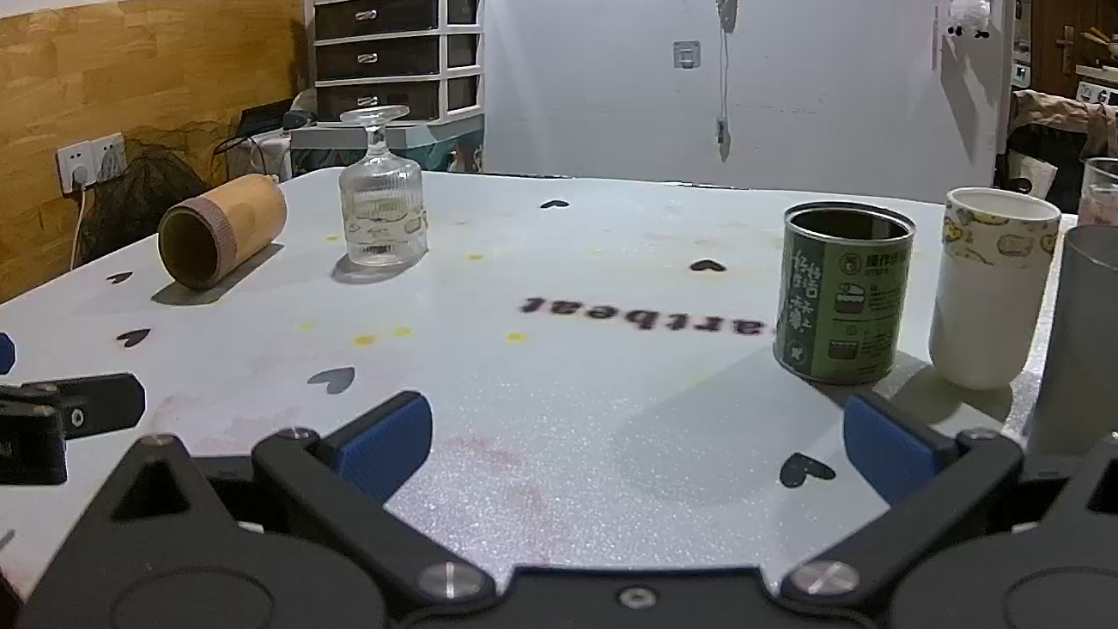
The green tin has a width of sixty-six millimetres.
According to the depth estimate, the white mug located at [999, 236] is two hundred sixty-nine millimetres from the camera.
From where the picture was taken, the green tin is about two hundred ninety-eight millimetres away.
